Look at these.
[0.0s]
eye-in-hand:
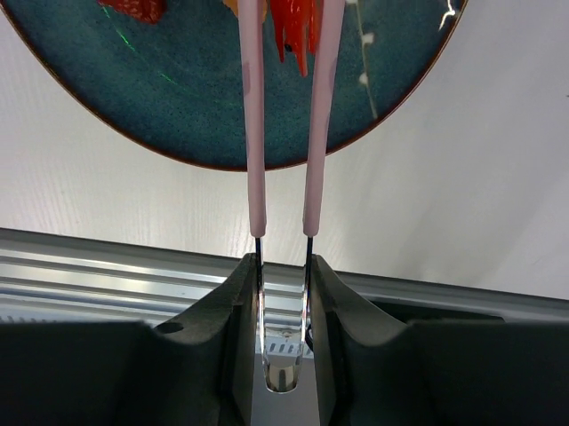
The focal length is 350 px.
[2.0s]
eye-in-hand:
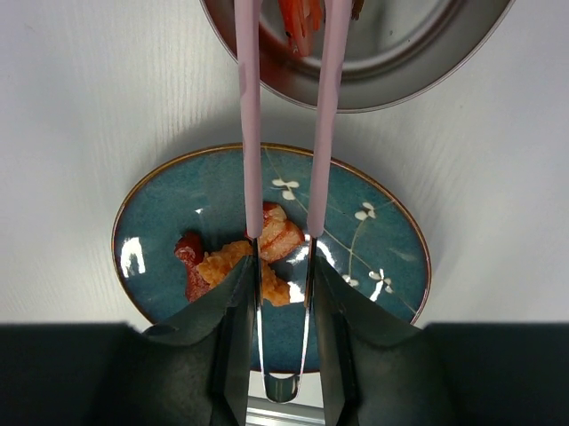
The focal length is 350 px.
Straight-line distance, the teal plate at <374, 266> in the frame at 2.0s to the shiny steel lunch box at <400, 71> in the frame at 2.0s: 0.132m.
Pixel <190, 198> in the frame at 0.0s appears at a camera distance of 0.265m.
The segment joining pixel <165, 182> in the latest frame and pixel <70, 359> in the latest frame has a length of 0.179m.
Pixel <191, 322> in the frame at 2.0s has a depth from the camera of 0.077m.
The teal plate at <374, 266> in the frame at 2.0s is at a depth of 0.239m.
